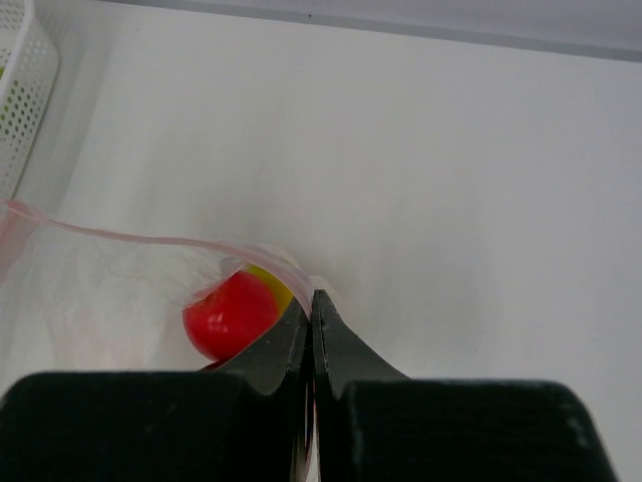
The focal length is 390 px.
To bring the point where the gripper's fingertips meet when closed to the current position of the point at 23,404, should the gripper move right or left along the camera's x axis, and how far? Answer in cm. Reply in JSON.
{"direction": "left", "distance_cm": 2.1}

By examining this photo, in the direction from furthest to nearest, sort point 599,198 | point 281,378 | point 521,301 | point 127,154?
1. point 127,154
2. point 599,198
3. point 521,301
4. point 281,378

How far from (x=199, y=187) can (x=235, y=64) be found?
184 millimetres

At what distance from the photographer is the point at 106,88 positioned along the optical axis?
0.529 metres

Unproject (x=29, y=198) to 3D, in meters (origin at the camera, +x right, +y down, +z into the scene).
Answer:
(-0.365, -0.058, 0.486)

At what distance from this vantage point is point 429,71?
0.512 meters

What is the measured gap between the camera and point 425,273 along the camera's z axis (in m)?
0.434

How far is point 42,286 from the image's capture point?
451 mm

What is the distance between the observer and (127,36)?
554mm

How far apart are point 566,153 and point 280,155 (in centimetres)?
34.7

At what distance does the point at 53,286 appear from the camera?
1.478 feet

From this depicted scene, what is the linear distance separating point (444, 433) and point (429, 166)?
18.48 inches

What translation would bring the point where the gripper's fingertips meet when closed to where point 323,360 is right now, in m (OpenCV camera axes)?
(0.004, 0.005, -0.065)

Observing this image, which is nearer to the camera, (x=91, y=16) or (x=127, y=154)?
(x=127, y=154)

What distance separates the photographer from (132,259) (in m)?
0.454

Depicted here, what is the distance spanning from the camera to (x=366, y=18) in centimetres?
54.8

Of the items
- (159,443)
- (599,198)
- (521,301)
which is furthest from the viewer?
(599,198)

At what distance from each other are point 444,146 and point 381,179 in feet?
0.295

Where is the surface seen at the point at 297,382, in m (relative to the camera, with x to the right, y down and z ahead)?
(-0.004, 0.024, 0.070)

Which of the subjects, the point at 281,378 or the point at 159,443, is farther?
the point at 281,378

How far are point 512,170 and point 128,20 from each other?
0.567m

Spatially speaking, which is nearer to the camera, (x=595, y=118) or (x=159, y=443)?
(x=159, y=443)

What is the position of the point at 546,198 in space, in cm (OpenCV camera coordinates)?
(26.2, -5.3, 45.3)

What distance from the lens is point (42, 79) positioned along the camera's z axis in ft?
1.633

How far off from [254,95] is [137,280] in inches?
10.77

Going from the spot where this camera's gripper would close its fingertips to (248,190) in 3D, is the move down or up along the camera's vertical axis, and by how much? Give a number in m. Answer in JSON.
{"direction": "up", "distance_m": 0.085}

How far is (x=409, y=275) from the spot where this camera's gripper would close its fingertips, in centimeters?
30.3
